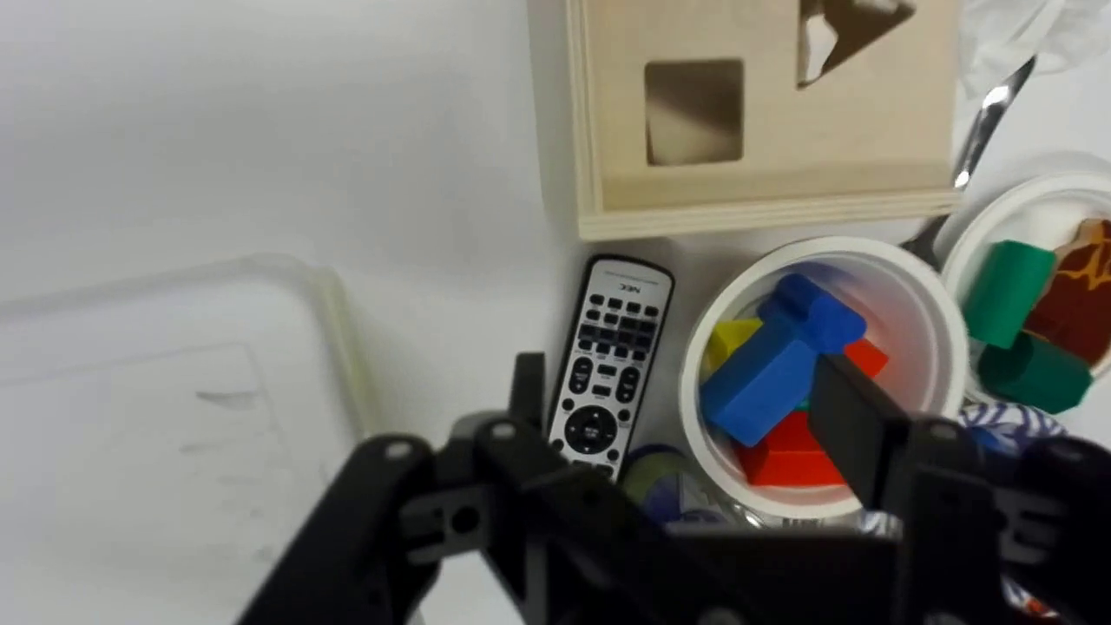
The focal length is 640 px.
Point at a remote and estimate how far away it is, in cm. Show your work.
Pixel: (627, 285)
Edges: (565, 354), (648, 376)
Size in the image = √((648 − 565)² + (376 − 354)²) = 86 px
True size ≈ 4.9 cm
Distance from the camera = focal length × true size ÷ size in the image = 640 × 4.9 ÷ 86 = 36.5 cm
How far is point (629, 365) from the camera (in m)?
0.356
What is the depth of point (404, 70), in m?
0.324
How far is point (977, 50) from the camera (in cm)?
34.9
